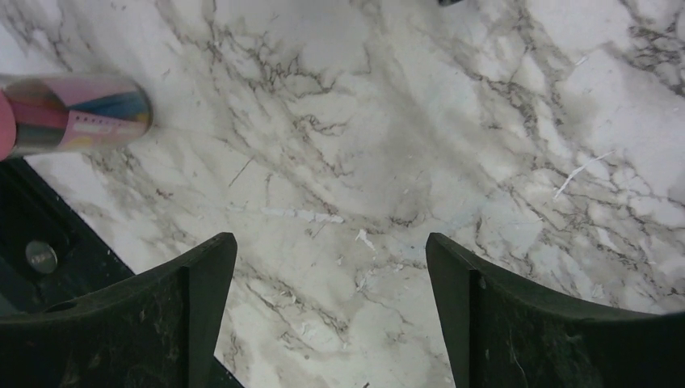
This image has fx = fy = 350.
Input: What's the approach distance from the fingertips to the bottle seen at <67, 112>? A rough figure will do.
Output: 7 cm
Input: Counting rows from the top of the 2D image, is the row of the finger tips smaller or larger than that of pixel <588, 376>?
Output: smaller
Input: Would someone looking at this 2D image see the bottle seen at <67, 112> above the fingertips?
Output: yes
